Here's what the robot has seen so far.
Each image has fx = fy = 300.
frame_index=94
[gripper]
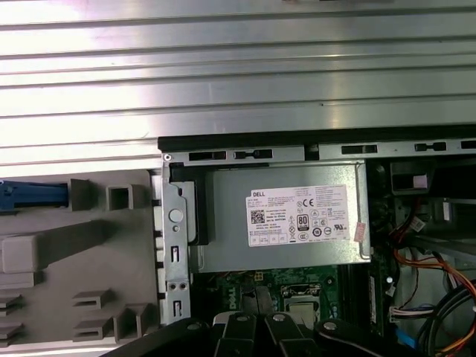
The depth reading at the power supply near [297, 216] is 22 cm.
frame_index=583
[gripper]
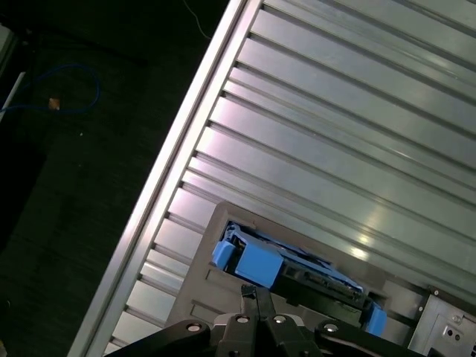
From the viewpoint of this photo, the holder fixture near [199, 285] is 34 cm away.
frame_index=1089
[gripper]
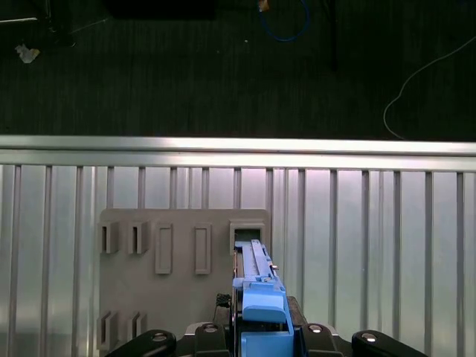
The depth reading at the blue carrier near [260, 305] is 11 cm.
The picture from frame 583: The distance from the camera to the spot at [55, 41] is 116 cm.
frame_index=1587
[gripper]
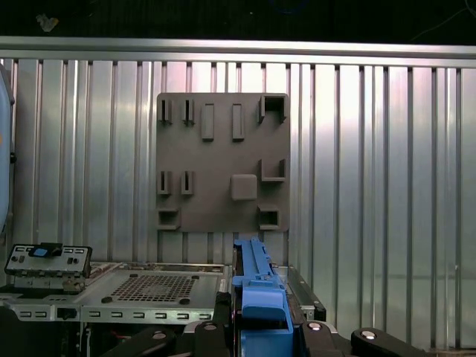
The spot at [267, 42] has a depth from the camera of 47 cm.
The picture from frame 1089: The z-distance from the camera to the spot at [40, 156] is 37 cm.
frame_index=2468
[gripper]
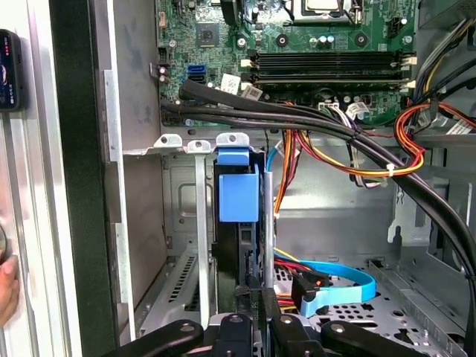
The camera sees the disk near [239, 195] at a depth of 16 cm.
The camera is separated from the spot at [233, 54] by 28 cm.
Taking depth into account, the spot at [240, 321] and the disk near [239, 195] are 7 cm apart.
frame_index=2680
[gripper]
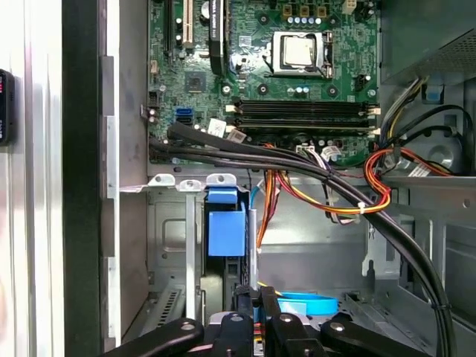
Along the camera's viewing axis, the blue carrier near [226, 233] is 17 cm out.
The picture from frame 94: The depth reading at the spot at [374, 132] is 22 cm.
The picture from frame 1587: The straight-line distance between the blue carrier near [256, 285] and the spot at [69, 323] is 44 cm.
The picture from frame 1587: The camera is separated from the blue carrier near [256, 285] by 14 cm.
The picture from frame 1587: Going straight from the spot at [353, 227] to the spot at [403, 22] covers 127 cm.
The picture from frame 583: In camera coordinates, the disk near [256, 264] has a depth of 19 cm.
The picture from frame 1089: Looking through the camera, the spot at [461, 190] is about 37 cm away.
